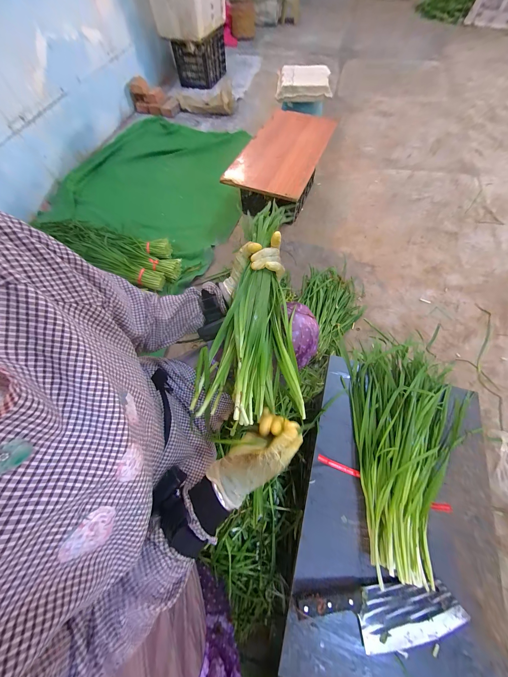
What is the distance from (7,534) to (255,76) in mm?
2831

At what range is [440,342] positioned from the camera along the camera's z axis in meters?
0.950

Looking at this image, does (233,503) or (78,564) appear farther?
(233,503)

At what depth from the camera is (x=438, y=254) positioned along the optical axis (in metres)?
1.108

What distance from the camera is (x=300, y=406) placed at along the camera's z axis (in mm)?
376

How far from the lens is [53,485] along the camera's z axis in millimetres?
173

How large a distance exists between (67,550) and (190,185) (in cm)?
171.4

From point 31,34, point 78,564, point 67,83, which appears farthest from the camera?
point 67,83

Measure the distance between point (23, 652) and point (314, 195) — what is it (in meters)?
1.688

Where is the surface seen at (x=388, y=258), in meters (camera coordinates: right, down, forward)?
(0.683, -0.405, 1.104)

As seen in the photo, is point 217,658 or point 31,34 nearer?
point 217,658

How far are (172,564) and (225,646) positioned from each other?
0.266 metres

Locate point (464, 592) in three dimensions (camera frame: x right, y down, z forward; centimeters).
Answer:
(38.7, 46.7, 40.1)

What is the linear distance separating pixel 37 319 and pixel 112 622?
0.338 meters

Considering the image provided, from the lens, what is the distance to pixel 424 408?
1.626 ft

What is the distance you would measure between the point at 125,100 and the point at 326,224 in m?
1.832

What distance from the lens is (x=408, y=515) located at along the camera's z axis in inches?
16.13

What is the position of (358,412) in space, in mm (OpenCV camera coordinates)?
(253, 180, 530)

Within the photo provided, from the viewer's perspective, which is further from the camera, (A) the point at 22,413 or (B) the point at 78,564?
(B) the point at 78,564

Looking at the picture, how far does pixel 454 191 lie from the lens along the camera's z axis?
1273mm

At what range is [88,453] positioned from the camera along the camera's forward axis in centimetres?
19.8

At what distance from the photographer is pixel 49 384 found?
0.636 feet

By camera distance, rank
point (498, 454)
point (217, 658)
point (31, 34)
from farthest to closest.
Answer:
point (31, 34) > point (498, 454) > point (217, 658)
